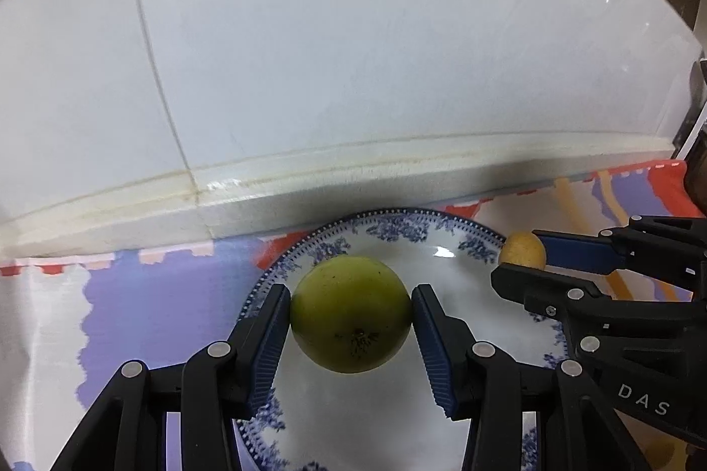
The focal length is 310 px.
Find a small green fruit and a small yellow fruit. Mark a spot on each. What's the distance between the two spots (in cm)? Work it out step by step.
Small green fruit: pixel (349, 307), depth: about 9.9 cm
Small yellow fruit: pixel (522, 248), depth: about 13.3 cm
Offset across the image: about 8.5 cm
Depth offset = 13.3 - 9.9 = 3.4 cm
Straight-line distance = sqrt(offset across the image^2 + depth offset^2) = sqrt(8.5^2 + 3.4^2) = 9.2 cm
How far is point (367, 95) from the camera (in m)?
0.174
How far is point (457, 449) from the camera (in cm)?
12.6
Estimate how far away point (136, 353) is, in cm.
15.3
